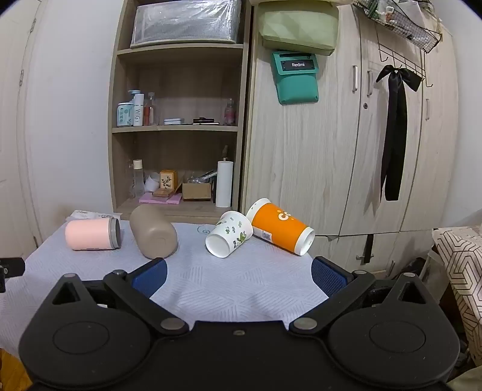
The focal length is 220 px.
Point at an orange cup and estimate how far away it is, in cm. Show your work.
Position in the image: (273, 224)
Endpoints: (249, 209), (309, 248)
Apparent size = √((309 - 249)² + (248 - 209)²) = 72 px
Physical size ≈ 14.7 cm
Depth = focal length · physical size / apparent size = 220 · 14.7 / 72 = 44.9 cm
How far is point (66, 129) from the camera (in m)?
0.933
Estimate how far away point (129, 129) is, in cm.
68.0
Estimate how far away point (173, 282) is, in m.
0.324
